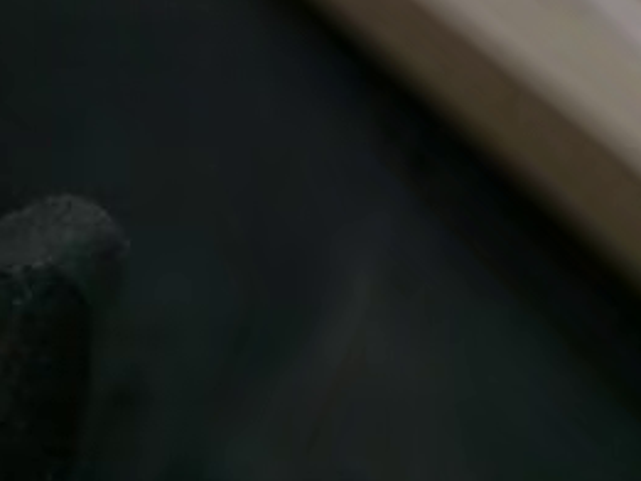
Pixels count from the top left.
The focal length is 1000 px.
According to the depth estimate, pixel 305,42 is 38 cm from the camera.
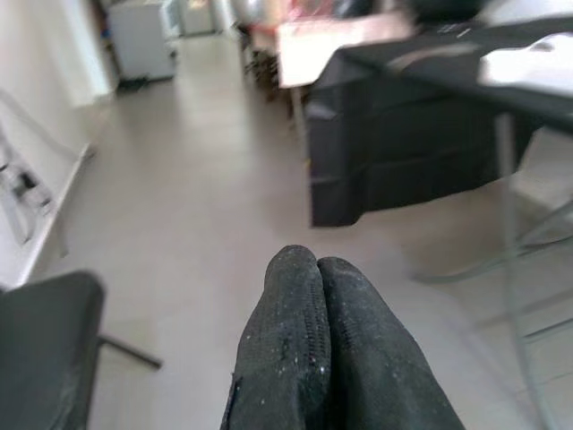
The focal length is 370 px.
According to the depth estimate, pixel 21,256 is 121 cm from the camera.
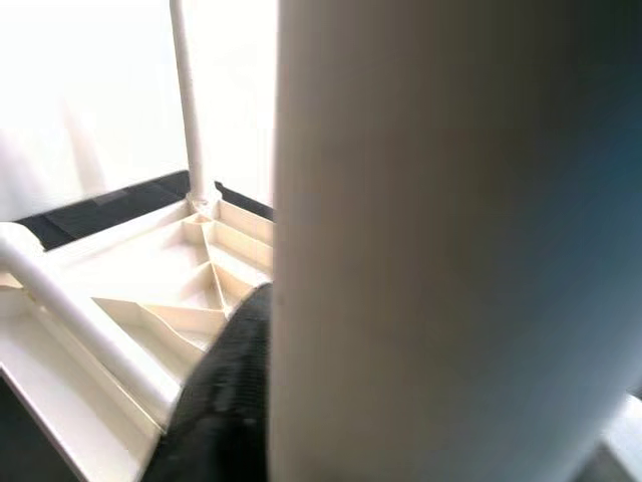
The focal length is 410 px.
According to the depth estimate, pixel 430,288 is 5 cm from the camera.
